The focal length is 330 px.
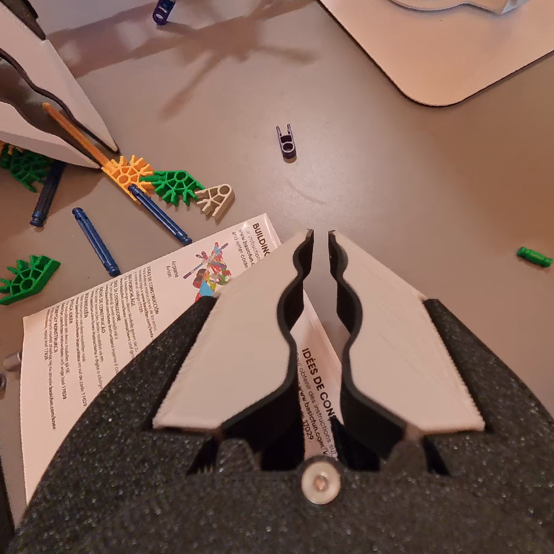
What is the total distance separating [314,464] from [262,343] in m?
0.031

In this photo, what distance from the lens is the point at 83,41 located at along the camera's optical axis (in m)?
0.289

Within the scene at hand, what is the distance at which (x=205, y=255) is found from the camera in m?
0.199

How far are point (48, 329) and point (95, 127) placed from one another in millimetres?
128

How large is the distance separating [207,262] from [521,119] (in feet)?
0.741

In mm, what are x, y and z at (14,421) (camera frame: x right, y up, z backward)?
(-137, -76, -202)

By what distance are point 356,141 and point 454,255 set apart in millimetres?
100

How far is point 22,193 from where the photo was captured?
25.1 cm

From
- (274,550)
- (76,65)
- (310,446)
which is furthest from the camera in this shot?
(76,65)

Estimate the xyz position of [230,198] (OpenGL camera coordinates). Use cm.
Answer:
(-2.7, 5.0, -21.6)

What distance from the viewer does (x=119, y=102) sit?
0.263 meters

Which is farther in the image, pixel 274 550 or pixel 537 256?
pixel 537 256

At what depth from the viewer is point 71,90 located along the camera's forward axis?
0.716ft

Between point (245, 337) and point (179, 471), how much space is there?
0.032 meters

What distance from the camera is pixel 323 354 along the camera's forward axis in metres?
0.173

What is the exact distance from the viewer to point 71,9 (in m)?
0.303

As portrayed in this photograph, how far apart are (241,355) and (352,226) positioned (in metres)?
0.142

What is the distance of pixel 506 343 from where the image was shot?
0.165 m

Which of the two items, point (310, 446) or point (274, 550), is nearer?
point (274, 550)

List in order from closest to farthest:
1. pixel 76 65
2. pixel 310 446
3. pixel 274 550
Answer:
pixel 274 550 < pixel 310 446 < pixel 76 65

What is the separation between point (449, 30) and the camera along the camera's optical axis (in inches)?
9.05

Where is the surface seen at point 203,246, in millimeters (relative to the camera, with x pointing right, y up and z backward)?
(-41, 18, -201)
